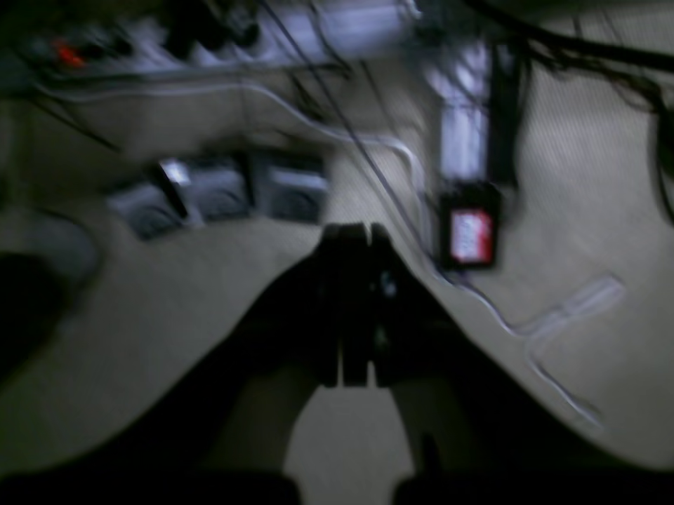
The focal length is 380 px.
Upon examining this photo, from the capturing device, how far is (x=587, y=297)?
2.480ft

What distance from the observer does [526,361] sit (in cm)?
82.3

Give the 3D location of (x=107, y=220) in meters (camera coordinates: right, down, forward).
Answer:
(-0.420, -0.058, 0.712)

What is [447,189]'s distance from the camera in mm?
607

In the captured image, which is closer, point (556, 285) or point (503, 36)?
point (503, 36)

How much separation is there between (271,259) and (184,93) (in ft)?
1.02

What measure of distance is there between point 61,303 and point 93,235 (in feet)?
0.61

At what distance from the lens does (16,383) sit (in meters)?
0.88

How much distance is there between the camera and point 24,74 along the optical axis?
1.793 ft

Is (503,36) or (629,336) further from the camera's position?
(629,336)

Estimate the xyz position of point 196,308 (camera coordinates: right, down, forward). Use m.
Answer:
(-0.282, 0.113, 0.777)

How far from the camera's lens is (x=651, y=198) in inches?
26.35

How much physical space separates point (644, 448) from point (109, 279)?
4.252 feet

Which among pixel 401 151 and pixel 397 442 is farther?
pixel 397 442

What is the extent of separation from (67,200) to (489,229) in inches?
29.00

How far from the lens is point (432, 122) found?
2.017 ft

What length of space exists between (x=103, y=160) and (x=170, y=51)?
26.8cm

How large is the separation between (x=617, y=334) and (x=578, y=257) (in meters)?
0.22

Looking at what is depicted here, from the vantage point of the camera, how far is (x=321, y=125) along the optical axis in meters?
0.63

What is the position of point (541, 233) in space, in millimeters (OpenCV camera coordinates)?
(389, -35, 709)

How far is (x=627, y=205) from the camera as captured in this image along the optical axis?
26.69 inches
